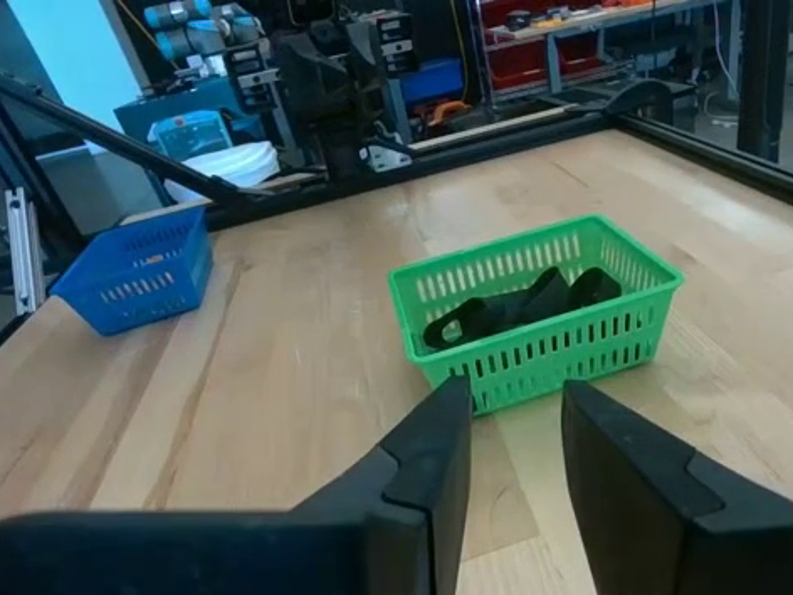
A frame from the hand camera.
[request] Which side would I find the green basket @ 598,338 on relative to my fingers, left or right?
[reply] right
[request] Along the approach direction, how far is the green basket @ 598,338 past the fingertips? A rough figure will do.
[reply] approx. 7in
